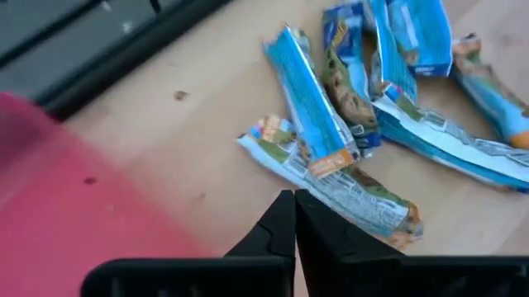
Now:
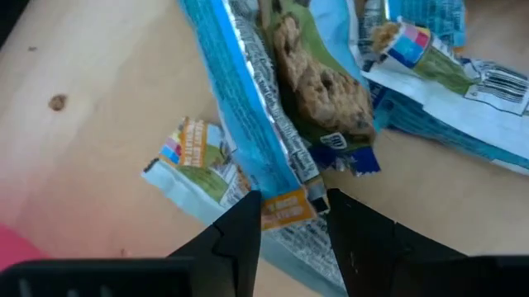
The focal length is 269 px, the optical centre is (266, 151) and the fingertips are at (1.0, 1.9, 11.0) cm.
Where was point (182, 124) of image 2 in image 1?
[267, 116]
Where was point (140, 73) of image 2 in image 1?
[239, 87]
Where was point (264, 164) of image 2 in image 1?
[321, 137]
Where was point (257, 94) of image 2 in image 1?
[323, 101]
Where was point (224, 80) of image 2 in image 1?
[303, 95]
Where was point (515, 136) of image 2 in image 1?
[441, 141]
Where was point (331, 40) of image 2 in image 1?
[356, 85]
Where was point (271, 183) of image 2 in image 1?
[325, 149]
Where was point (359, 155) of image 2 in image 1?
[370, 138]
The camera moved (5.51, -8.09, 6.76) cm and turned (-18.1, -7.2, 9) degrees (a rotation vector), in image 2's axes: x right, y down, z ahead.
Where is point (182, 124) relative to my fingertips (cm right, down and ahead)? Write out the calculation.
Same point in image 1: (267, 116)
Lens distortion: small
Without the rotation = (267, 116) rotated by (18.1, 7.2, -9) degrees = (290, 20)
Parallax in x = 290 - 182 = 108 px
Pixels from centre = 290 - 266 = 24 px
Depth = (focal length * move right - pixels from centre * move ahead) / parallax = (269 * 5.51 - 24 * 6.76) / 108 = (1482.19 - 162.24) / 108 = 1319.95 / 108 = 12.2 cm
Right of the camera = (x - centre x) * depth / focal length = (182 - 266) * 12.2 / 269 = -3.8 cm
Down from the camera = (y - centre y) * depth / focal length = (124 - 151) * 12.2 / 269 = -1.2 cm
Offset = (right, down, depth) - fingertips = (-3.8, -1.2, 12.2) - (1.0, 1.9, 11.0) = (-4.8, -3.1, 1.2) cm
Between the fingers? no
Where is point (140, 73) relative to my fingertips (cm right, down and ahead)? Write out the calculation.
Same point in image 1: (239, 87)
Lens distortion: small
Without the rotation = (239, 87) rotated by (18.1, 7.2, -9) degrees = (253, -9)
Parallax in x = 253 - 140 = 113 px
Pixels from centre = 253 - 266 = -13 px
Depth = (focal length * move right - pixels from centre * move ahead) / parallax = (269 * 5.51 - (-13) * 6.76) / 113 = (1482.19 - (-87.88)) / 113 = 1570.07 / 113 = 13.9 cm
Right of the camera = (x - centre x) * depth / focal length = (140 - 266) * 13.9 / 269 = -6.5 cm
Down from the camera = (y - centre y) * depth / focal length = (73 - 151) * 13.9 / 269 = -4.0 cm
Offset = (right, down, depth) - fingertips = (-6.5, -4.0, 13.9) - (1.0, 1.9, 11.0) = (-7.5, -5.9, 2.9) cm
Between the fingers? no
